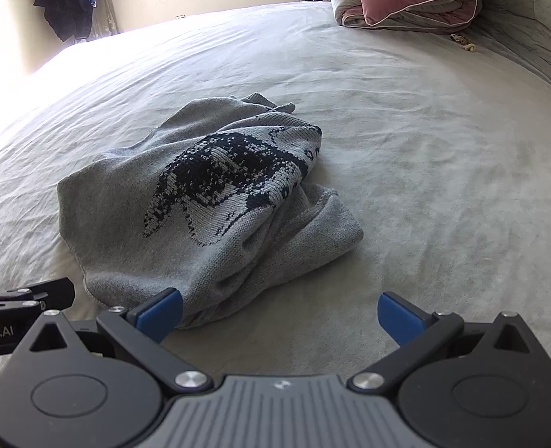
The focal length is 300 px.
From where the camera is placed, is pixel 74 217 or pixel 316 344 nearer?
pixel 316 344

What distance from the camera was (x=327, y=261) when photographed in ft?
0.705

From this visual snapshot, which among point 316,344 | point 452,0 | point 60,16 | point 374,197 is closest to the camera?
point 316,344

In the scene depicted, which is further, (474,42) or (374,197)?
(474,42)

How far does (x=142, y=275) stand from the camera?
0.690ft

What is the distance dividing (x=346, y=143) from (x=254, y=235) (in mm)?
189

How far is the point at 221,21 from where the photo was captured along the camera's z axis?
943 mm

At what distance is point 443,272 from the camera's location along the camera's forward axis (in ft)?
0.672

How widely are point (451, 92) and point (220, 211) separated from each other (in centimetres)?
43.2

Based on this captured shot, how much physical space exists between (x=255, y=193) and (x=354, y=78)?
0.354m

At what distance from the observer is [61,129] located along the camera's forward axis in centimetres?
46.7

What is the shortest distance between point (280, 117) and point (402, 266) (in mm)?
206

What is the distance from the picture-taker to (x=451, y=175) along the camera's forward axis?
27.9cm

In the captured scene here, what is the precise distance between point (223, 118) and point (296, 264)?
0.221m

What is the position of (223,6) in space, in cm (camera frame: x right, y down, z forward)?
(-42.5, -172.7, 193.1)

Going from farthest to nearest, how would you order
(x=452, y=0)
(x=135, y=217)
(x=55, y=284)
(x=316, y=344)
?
(x=452, y=0) → (x=135, y=217) → (x=316, y=344) → (x=55, y=284)

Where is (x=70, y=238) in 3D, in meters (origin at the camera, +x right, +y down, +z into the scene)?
(-0.206, 0.016, 0.253)

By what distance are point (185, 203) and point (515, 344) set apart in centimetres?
22.4

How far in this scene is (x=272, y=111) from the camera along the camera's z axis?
0.344 metres

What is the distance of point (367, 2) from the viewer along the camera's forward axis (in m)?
0.595

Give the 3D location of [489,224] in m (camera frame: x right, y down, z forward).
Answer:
(0.199, 0.001, 0.230)

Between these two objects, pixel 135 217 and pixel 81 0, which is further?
pixel 81 0

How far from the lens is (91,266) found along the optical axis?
236 millimetres
